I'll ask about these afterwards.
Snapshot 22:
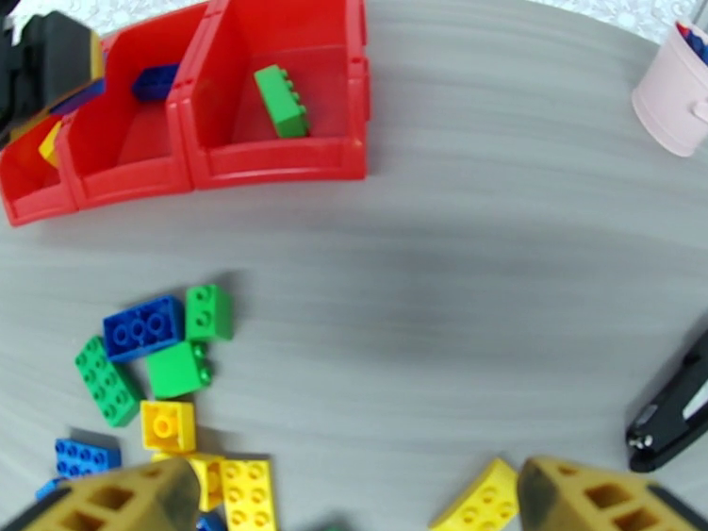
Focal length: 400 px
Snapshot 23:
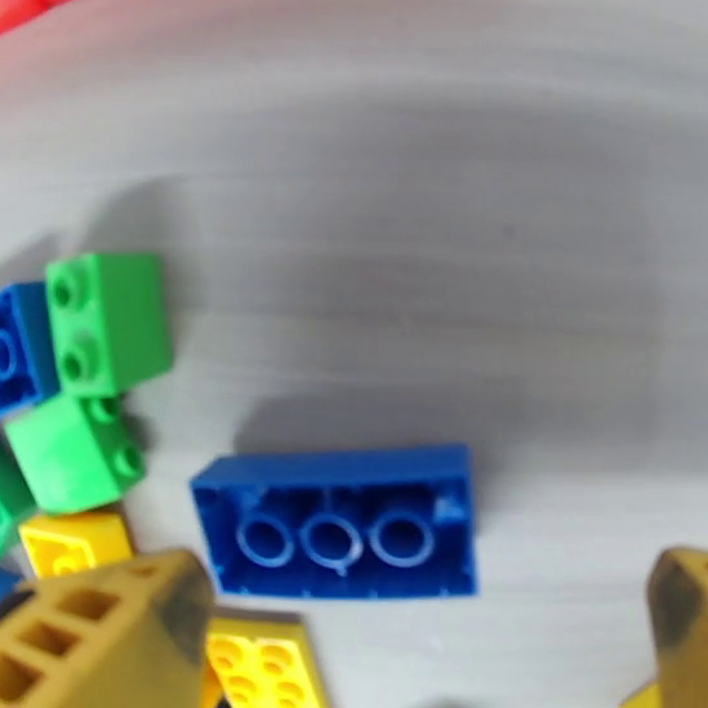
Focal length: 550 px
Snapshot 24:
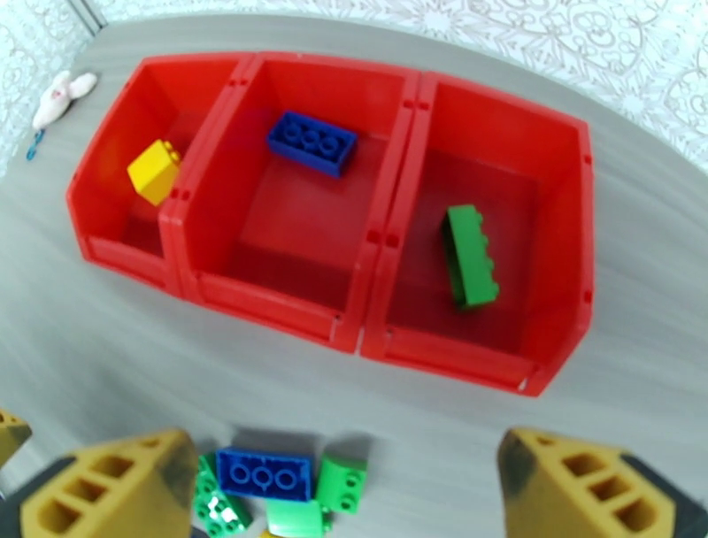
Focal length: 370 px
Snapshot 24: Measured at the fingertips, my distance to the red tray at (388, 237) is 4 inches.
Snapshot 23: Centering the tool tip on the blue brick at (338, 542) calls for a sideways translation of 1 inch to the left.
